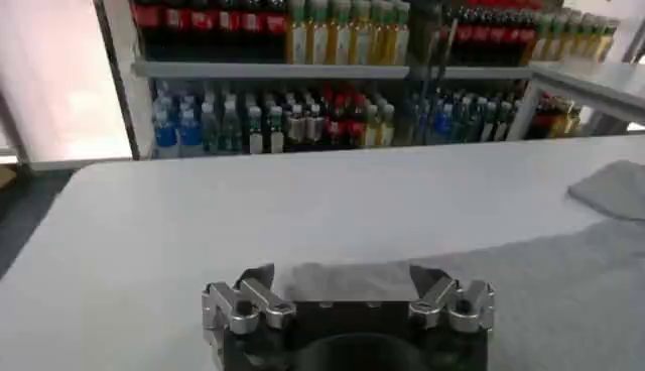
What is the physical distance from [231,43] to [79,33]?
0.810m

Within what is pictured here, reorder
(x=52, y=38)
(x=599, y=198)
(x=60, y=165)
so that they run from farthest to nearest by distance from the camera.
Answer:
(x=60, y=165) → (x=52, y=38) → (x=599, y=198)

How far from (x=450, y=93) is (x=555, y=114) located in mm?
540

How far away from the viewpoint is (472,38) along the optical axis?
1231mm

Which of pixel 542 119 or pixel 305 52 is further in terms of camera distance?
pixel 542 119

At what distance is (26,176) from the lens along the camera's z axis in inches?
62.69

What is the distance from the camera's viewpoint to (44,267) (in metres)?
0.240

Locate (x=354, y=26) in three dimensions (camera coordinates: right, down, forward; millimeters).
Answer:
(102, -540, 1096)

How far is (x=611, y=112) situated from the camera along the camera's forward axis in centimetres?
95.6

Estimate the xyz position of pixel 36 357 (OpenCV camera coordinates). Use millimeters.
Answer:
(-163, 95, 188)

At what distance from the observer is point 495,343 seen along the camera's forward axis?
8.49 inches

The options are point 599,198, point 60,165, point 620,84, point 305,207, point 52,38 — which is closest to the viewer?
point 305,207

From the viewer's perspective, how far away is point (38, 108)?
1459 millimetres

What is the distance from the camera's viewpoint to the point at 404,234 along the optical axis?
30.4 centimetres

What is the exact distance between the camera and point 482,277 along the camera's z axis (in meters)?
0.265

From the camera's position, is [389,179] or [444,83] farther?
[444,83]

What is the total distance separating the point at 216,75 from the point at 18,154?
3.981 feet

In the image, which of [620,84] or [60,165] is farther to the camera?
[60,165]

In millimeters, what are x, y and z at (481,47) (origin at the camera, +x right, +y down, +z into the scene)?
(612, -551, 1281)

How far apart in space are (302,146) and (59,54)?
1.105 metres

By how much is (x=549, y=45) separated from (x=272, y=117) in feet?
3.824

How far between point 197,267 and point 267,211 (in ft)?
0.286

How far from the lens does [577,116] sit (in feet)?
5.191
